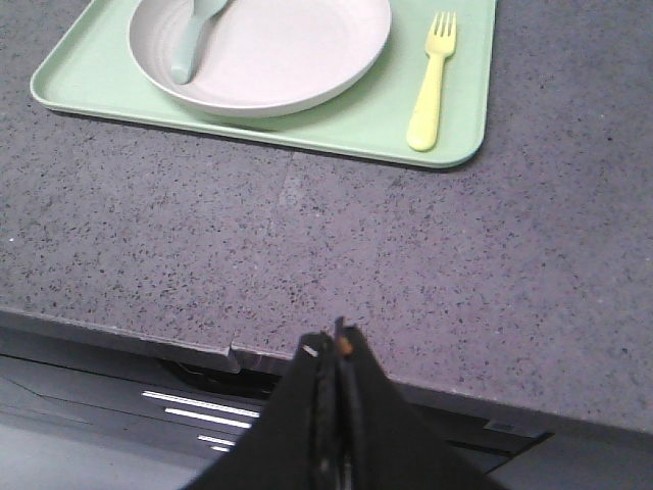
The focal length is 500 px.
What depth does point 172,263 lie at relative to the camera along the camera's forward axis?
13.46 inches

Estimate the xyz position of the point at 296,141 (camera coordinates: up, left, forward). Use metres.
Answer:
(0.069, 0.020, 0.380)

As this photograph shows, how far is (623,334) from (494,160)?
0.147 metres

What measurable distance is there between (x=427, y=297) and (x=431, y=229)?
5.3 centimetres

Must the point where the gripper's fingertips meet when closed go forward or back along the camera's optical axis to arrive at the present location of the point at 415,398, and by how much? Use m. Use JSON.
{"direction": "forward", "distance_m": 0.186}

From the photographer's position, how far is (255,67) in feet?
1.454

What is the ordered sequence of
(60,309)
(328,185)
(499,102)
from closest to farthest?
1. (60,309)
2. (328,185)
3. (499,102)

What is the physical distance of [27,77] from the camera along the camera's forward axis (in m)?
0.452

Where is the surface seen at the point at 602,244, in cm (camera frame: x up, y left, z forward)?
(-0.8, -18.5, 33.7)

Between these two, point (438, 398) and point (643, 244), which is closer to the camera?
point (438, 398)

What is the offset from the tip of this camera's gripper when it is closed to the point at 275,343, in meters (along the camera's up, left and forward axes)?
(-0.036, 0.032, 0.192)

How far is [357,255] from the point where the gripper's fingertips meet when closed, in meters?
0.225

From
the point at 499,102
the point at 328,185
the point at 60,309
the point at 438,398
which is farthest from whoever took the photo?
the point at 499,102

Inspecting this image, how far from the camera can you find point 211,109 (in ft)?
1.260

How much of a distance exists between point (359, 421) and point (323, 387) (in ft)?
0.041

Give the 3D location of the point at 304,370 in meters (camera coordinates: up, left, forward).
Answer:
(-0.025, 0.003, 0.093)

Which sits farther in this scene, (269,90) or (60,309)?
(269,90)

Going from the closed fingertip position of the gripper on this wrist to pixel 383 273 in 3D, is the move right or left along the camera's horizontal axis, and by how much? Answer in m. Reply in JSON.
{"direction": "right", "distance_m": 0.037}

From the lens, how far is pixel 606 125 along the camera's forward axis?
393 millimetres

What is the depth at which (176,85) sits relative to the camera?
1.417ft

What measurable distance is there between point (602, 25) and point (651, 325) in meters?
0.294

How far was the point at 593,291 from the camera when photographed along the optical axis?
31.9 centimetres

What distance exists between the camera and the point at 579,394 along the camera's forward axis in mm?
285

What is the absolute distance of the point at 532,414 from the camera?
287 millimetres

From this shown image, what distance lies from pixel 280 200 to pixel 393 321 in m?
0.122

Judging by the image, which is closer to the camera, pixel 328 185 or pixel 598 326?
pixel 598 326

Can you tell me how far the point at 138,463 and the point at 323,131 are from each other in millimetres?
898
